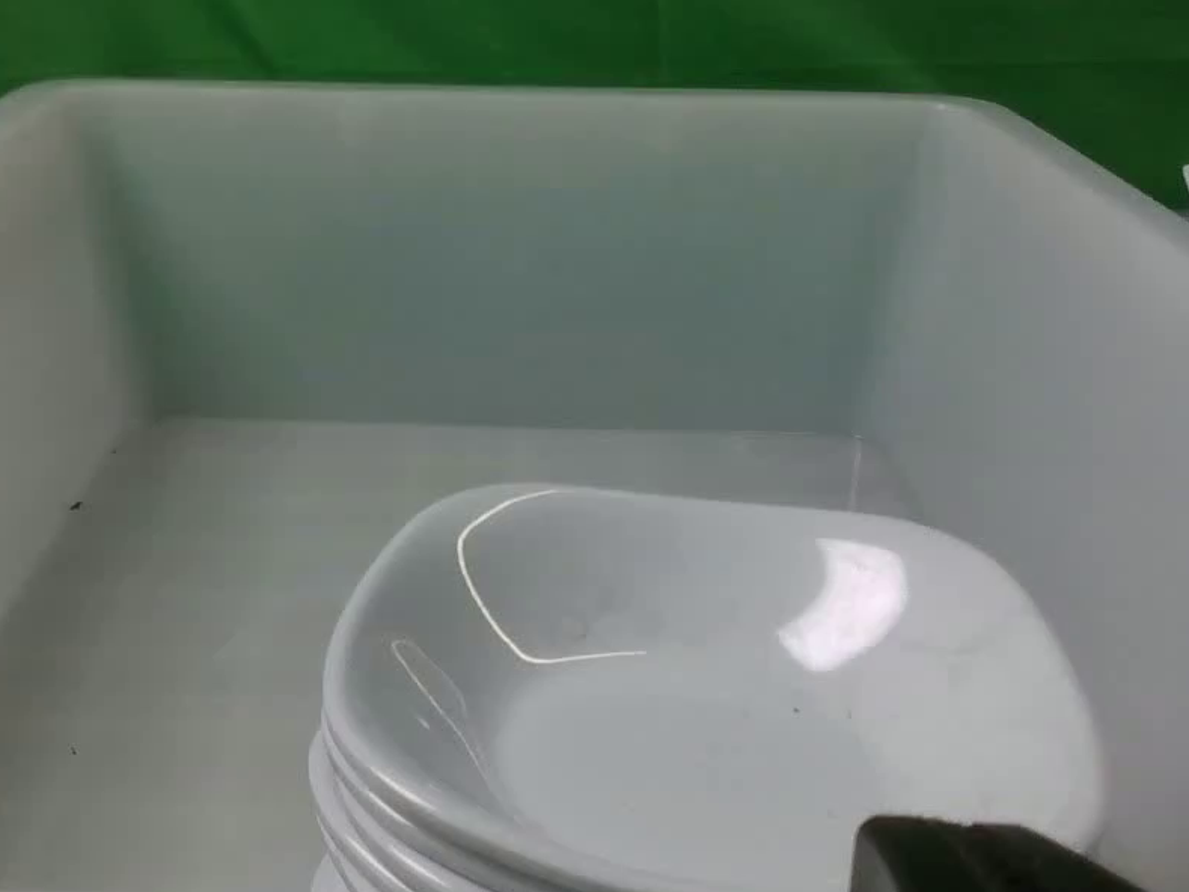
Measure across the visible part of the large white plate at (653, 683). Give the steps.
Real size ≈ 12.6 cm
Edges: (324, 672), (1096, 744)
Apparent size = sqrt((1096 - 324)^2 + (744 - 672)^2) = 775 px
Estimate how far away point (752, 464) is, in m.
0.614
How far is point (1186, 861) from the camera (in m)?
0.345
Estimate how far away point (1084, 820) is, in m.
0.201
